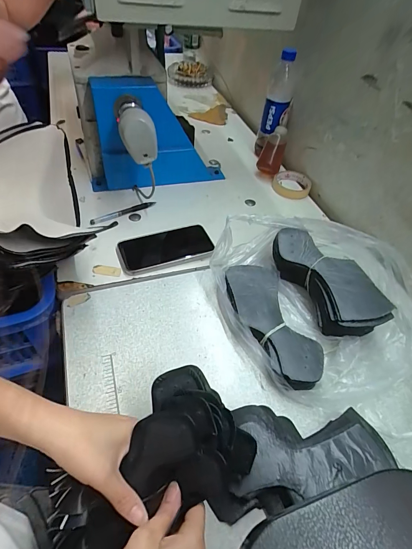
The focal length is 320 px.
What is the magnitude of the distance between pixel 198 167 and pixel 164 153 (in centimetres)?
10.1

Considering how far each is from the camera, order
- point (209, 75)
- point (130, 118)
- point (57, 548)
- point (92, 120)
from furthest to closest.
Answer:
point (209, 75), point (92, 120), point (130, 118), point (57, 548)

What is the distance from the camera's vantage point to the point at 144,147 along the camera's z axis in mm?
529

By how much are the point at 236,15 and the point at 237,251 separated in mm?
394

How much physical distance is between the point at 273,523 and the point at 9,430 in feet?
0.73

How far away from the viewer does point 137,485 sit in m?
0.28

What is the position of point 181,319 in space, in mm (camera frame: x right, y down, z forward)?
(-37, 66, 467)

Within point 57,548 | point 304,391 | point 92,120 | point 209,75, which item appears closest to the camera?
point 57,548

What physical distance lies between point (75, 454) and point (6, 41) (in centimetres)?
54.1

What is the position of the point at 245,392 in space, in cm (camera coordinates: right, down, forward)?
(5.1, 15.2, 40.7)

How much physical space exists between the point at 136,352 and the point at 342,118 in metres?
0.59

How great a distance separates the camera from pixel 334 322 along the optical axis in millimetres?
430

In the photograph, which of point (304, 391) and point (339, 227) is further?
point (339, 227)

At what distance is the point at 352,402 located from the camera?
1.306 feet

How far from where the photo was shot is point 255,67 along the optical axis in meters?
0.96

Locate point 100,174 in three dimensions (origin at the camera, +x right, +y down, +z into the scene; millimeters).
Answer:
(-237, -225, 707)

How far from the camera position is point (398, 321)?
0.48 meters

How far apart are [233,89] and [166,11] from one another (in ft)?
2.22

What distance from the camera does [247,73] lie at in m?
1.01

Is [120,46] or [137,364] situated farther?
[120,46]

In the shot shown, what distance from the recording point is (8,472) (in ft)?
1.46

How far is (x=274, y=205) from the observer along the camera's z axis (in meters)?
0.70

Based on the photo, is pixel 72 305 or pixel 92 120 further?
pixel 92 120
